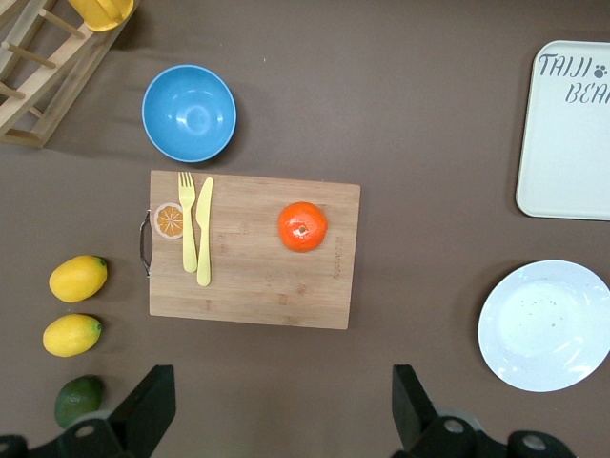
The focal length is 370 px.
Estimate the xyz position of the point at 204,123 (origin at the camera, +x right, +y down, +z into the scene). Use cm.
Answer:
(-16.1, -17.0, 57.1)

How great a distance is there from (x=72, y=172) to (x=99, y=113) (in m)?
0.105

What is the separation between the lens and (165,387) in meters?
0.142

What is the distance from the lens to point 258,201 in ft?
1.916

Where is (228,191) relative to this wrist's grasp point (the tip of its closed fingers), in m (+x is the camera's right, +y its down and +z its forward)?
(-0.115, -0.128, 0.418)

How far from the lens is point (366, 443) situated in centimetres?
65.3

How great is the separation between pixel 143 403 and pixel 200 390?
578 mm

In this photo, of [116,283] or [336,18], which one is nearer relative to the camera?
[336,18]

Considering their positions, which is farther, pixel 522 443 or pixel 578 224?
pixel 578 224

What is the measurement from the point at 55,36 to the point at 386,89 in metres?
0.517

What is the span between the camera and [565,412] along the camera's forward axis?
2.115 ft

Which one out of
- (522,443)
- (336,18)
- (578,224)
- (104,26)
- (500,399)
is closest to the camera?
(522,443)

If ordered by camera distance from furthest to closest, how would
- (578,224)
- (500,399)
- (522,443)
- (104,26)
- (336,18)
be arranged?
1. (500,399)
2. (578,224)
3. (336,18)
4. (104,26)
5. (522,443)

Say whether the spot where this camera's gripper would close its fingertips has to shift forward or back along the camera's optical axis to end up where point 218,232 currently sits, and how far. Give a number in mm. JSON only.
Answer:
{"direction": "forward", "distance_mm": 427}

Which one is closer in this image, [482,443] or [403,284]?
[482,443]

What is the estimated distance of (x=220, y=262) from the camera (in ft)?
1.961

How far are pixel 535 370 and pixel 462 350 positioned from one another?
0.124 metres

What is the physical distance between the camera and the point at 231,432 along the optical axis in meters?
0.652

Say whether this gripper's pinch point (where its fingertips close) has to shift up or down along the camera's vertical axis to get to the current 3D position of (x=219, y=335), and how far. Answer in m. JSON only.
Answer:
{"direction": "down", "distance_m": 0.112}

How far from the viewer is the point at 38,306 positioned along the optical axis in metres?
0.622

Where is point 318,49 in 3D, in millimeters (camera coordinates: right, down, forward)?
(16, -282, 564)

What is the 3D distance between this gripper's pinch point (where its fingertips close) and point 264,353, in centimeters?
49.2

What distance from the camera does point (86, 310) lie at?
2.044 ft

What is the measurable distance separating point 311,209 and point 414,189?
0.578 feet

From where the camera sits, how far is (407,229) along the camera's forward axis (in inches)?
23.67

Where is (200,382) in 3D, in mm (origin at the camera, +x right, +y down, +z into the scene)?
(-187, 259, 639)

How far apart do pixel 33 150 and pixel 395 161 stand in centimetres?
57.9
